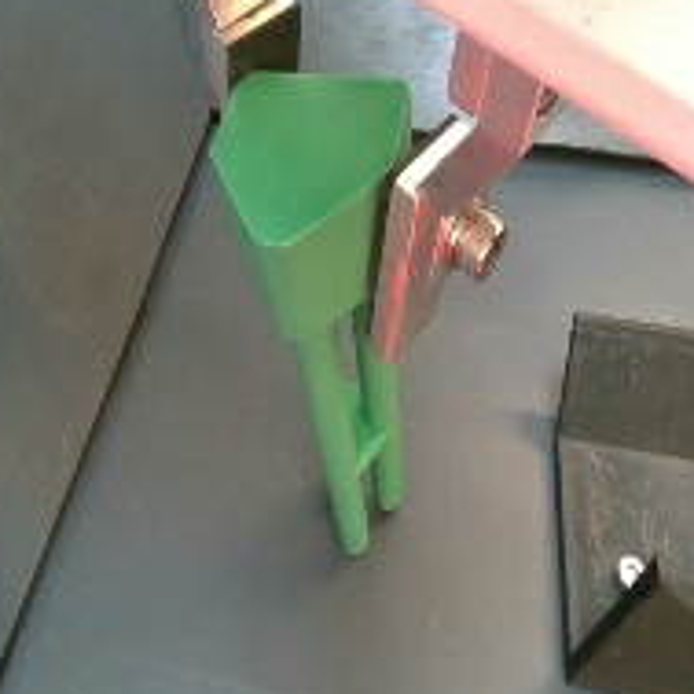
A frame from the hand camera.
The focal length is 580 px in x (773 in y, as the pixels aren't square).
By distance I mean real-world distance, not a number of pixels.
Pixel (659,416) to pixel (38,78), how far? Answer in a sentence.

As the crow flies, pixel (659,416) to pixel (38,78) is 30.6 cm.

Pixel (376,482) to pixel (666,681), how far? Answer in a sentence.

As the crow flies, pixel (376,482) to pixel (666,681) is 10.7 cm.

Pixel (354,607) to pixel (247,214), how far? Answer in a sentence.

As the crow flies, pixel (354,607) to pixel (247,214) is 14.1 cm.

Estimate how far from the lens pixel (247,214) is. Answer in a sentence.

The z-distance from the camera to pixel (247,214) is 13.0 cm.

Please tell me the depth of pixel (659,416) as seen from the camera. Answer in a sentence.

Pixel (659,416) is at a depth of 25.2 cm.

